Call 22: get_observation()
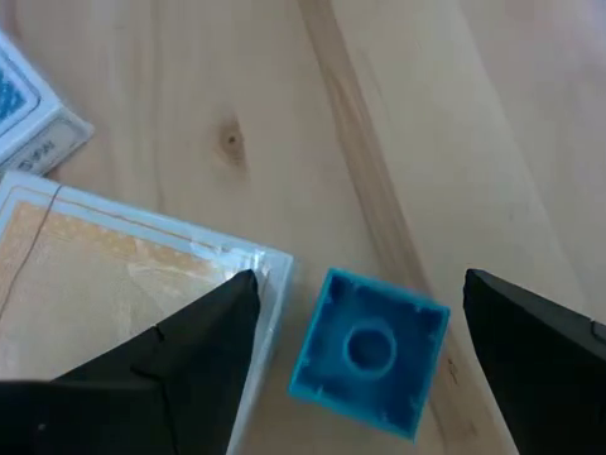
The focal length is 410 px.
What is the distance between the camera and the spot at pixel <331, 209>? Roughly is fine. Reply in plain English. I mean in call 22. 14 cm, roughly.
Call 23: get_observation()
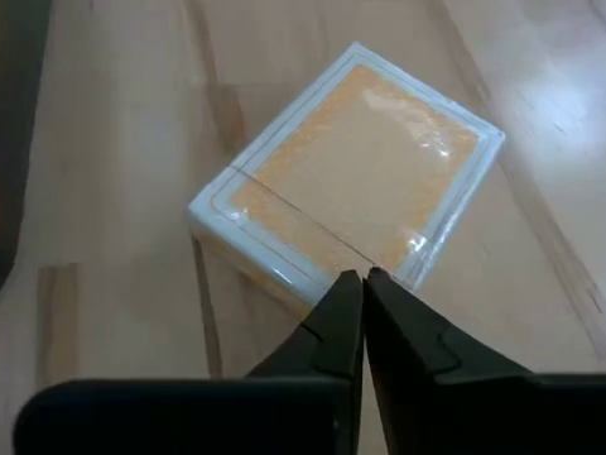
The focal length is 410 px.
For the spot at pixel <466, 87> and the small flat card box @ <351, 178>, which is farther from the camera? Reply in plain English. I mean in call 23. The spot at pixel <466, 87> lies farther out.
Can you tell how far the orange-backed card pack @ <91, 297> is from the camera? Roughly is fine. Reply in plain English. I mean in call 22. Somewhere near 11 cm.
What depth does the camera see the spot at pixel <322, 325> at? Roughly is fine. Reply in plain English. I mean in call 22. Roughly 11 cm.
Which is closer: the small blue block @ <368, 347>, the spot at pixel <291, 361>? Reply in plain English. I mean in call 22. Looks like the small blue block @ <368, 347>.
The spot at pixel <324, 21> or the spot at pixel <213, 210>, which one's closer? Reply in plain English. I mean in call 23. Should be the spot at pixel <213, 210>.
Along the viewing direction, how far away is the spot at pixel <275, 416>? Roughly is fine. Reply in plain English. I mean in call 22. The camera is 13 cm from the spot at pixel <275, 416>.
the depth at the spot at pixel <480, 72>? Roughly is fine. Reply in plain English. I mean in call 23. Estimated at 18 cm.
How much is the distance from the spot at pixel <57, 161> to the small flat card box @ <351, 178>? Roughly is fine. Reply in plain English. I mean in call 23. Roughly 10 cm.
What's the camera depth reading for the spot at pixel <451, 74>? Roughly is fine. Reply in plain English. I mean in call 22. Estimated at 14 cm.
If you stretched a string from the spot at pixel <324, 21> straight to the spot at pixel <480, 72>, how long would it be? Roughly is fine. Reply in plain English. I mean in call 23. Straight line: 7 cm.
